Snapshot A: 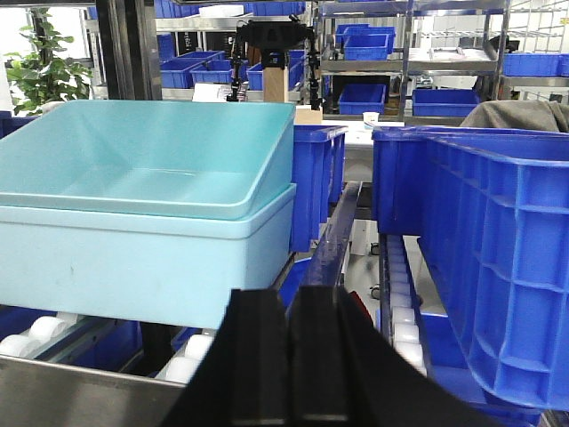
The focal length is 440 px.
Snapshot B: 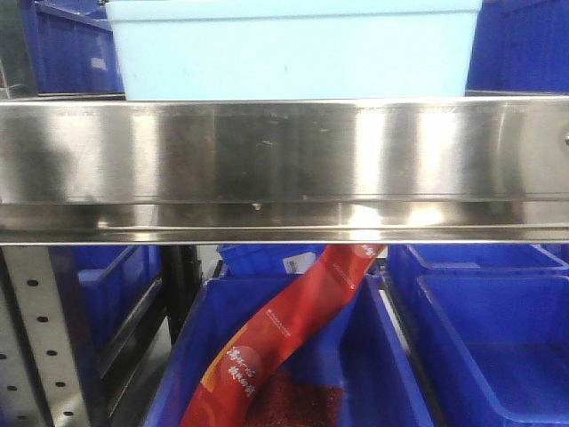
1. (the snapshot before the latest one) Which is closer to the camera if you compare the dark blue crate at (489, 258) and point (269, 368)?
point (269, 368)
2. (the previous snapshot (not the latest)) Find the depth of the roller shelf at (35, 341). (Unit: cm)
39cm
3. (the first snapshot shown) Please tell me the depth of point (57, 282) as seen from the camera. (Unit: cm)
40cm
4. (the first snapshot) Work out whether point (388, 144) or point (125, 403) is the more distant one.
point (388, 144)
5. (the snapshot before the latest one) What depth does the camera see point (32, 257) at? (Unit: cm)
40cm
